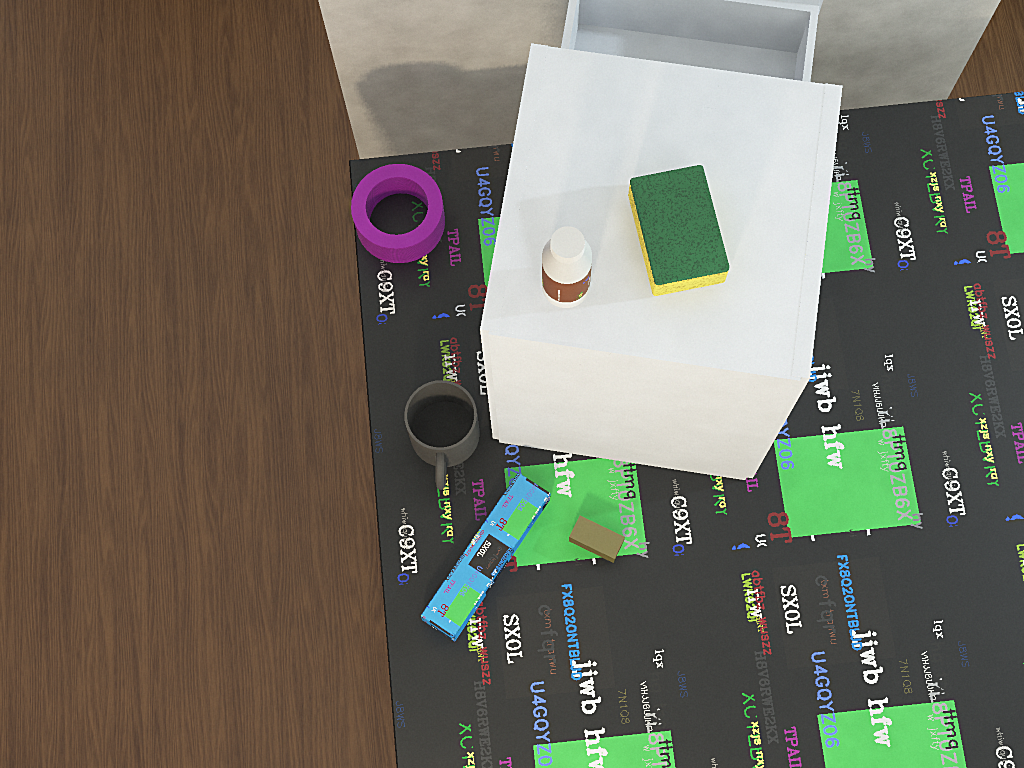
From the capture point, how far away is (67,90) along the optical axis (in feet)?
9.392

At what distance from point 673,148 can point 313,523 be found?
1331 mm

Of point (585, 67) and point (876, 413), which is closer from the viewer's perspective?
point (585, 67)

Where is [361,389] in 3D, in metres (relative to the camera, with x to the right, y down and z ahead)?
(-0.266, 0.010, 2.679)

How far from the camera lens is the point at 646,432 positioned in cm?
165.0

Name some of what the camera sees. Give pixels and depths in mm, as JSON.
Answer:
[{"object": "box", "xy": [486, 557], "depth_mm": 1718}]

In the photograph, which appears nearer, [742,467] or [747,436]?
[747,436]

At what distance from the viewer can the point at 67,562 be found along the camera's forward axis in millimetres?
2598

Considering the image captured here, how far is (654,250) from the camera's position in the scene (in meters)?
1.400

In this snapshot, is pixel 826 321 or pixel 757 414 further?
pixel 826 321

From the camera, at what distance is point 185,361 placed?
2.701 metres

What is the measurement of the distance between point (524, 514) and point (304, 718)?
952 millimetres

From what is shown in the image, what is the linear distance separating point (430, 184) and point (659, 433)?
43.9 cm

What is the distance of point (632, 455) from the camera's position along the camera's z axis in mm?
1752

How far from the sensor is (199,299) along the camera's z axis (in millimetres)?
2735

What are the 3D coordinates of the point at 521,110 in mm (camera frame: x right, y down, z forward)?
(9, -267, 1483)

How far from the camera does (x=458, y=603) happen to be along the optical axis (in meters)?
1.703

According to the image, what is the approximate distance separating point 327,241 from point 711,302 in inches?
57.14
